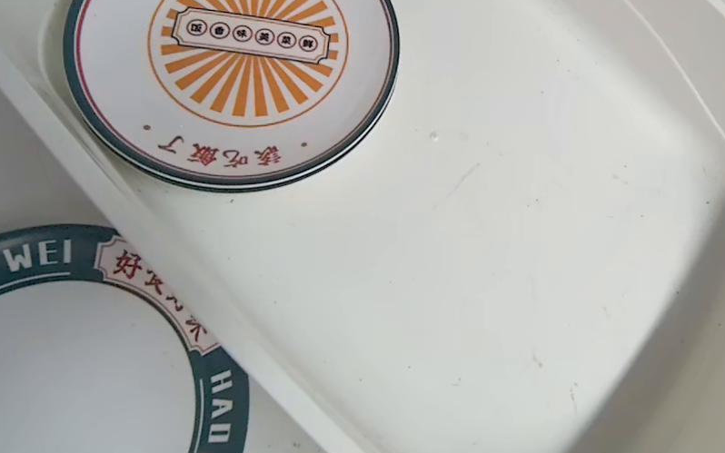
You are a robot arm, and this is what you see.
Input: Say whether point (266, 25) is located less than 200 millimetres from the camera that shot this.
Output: no
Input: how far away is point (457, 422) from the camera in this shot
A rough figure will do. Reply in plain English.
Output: Point (457, 422) lies at roughly 344 millimetres from the camera.
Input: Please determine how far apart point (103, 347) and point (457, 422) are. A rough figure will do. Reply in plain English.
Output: The estimated distance from point (457, 422) to point (103, 347) is 179 millimetres.
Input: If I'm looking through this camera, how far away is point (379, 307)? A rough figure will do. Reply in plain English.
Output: In camera coordinates, point (379, 307) has a depth of 361 millimetres.
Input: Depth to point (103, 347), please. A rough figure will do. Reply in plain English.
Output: The distance between the lens and point (103, 347) is 348 millimetres.
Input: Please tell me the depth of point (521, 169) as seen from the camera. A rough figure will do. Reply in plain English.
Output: The depth at point (521, 169) is 391 millimetres.
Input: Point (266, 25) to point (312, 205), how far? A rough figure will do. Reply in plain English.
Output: The actual distance between point (266, 25) and point (312, 205) is close to 112 millimetres.
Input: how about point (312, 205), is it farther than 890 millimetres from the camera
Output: no
